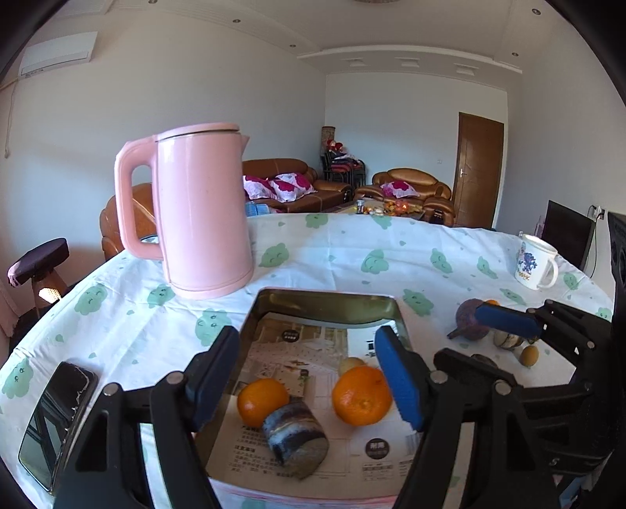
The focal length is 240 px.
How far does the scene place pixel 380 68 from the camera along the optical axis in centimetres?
305.2

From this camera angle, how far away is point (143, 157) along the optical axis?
0.223m

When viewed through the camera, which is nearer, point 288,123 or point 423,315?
point 423,315

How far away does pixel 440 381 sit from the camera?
70 mm

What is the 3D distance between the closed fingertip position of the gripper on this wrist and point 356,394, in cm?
6.6

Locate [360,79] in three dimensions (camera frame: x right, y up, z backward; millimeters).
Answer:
(1027, 3599, -3451)

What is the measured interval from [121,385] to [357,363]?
22.9cm

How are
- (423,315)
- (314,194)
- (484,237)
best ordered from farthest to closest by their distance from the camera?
(314,194) → (484,237) → (423,315)

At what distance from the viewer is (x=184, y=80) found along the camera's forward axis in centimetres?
172.5

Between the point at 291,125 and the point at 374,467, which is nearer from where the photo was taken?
the point at 374,467

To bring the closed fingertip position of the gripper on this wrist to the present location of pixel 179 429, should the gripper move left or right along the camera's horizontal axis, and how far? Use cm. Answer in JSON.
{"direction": "left", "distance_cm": 3.7}

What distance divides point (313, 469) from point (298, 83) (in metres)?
4.491

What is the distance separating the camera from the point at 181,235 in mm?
276

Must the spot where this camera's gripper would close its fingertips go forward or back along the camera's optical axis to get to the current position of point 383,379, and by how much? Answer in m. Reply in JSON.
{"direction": "forward", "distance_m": 0.023}

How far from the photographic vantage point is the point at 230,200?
0.294 metres

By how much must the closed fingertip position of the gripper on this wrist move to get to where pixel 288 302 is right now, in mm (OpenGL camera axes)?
(-19, -4, -130)

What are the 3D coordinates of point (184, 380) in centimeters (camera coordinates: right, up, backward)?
(-4.5, -4.1, -7.3)

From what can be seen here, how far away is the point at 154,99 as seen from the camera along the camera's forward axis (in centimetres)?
156.5

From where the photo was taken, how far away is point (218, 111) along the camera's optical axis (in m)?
2.265

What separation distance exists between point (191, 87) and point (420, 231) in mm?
2788

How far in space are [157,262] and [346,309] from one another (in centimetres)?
32.4

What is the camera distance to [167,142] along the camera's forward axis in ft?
0.724

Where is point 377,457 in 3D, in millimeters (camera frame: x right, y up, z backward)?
(52, -138, -129)

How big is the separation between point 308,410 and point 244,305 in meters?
0.185

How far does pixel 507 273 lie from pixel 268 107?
355.7 centimetres

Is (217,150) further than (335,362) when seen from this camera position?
Yes

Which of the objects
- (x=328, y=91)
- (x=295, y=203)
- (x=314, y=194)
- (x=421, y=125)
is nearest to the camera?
(x=295, y=203)
